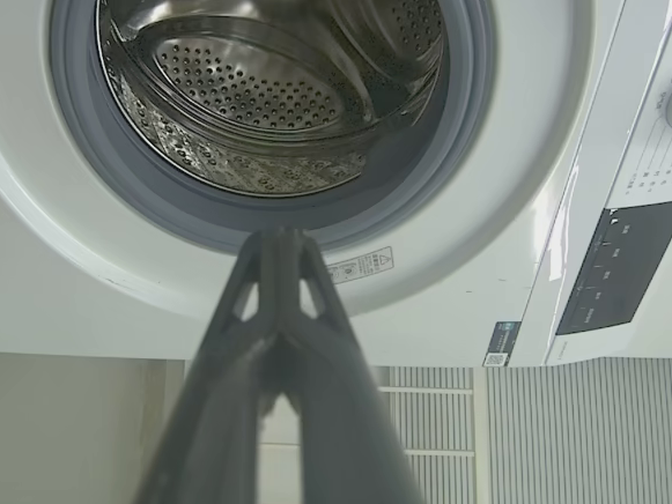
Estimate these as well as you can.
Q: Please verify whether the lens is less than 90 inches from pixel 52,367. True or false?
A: true
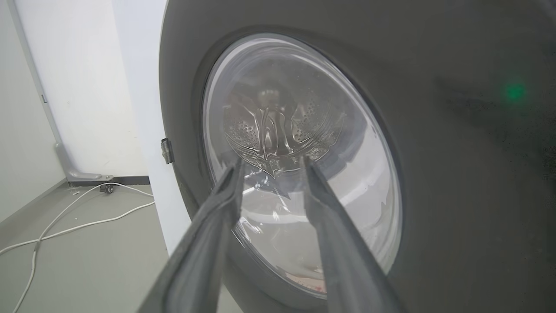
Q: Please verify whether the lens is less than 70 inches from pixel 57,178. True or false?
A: true
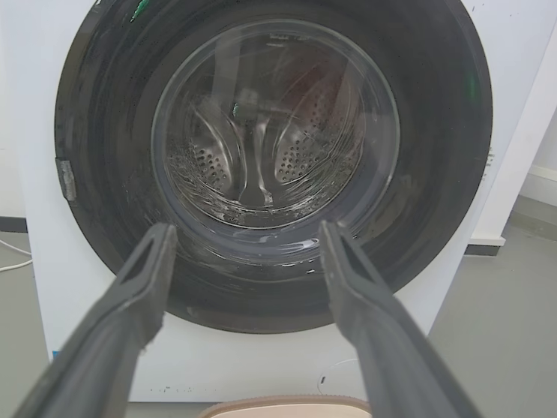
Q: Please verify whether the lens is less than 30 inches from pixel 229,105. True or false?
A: true
